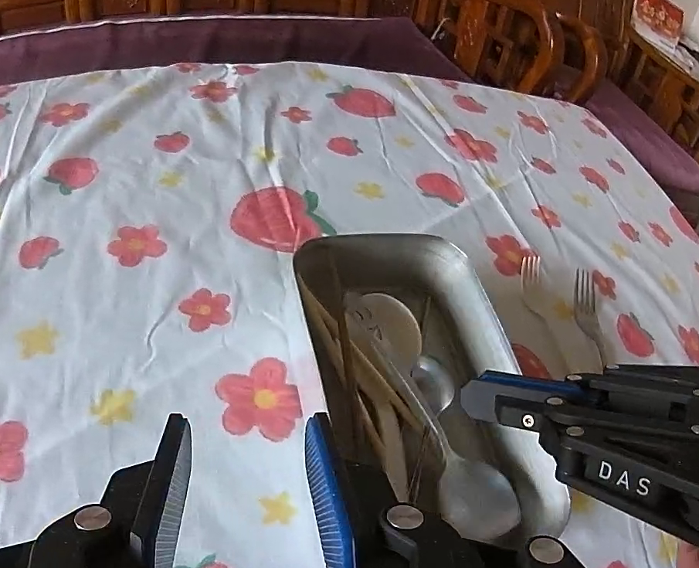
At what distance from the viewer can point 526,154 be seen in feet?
1.841

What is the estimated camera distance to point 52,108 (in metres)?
0.432

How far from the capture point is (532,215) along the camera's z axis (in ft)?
1.536

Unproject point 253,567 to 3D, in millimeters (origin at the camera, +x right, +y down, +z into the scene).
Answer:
(-43, 145, 208)

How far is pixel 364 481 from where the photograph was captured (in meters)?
0.095

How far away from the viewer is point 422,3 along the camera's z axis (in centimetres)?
113.2

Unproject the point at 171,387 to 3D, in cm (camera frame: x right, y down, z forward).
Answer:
(-10.5, 6.2, 26.3)

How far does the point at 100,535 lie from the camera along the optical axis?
6.5cm

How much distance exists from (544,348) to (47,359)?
1.179 ft

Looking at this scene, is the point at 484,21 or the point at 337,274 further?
the point at 484,21

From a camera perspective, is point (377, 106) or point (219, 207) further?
point (377, 106)

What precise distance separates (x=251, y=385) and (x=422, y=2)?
4.005ft

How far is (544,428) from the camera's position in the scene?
16.9cm

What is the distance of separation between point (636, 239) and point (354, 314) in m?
0.418

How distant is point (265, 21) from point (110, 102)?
0.685 metres

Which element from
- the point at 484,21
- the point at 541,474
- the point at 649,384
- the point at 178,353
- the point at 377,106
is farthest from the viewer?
the point at 484,21

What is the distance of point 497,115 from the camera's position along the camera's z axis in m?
0.617

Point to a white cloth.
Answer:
(96, 279)
